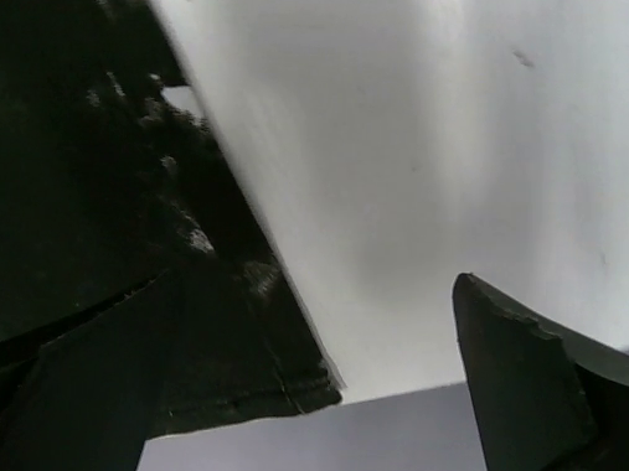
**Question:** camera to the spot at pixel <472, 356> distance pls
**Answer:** Roughly 130 mm.

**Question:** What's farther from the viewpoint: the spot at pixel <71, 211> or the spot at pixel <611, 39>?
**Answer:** The spot at pixel <71, 211>.

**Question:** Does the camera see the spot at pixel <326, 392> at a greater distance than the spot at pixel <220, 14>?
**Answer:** Yes.

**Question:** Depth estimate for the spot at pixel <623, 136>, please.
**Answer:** Roughly 129 mm.

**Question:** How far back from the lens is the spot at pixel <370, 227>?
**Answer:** Roughly 152 mm.

